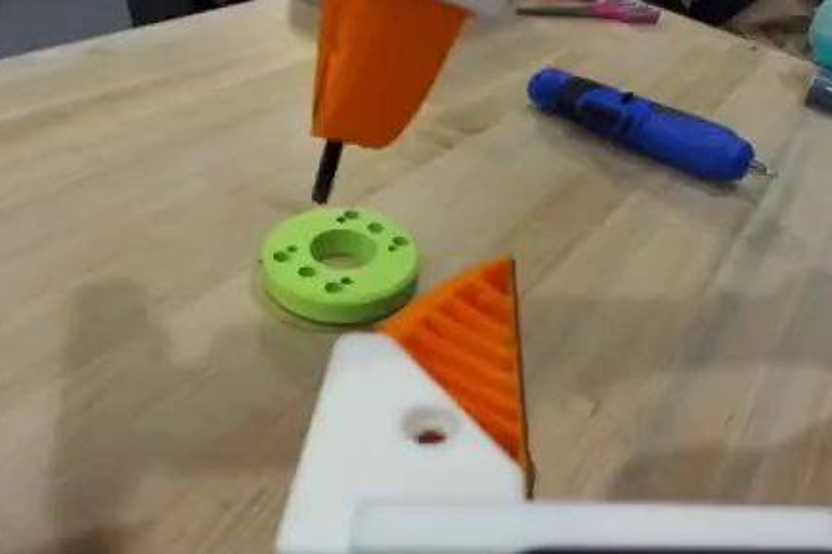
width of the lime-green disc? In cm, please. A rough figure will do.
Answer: 8 cm
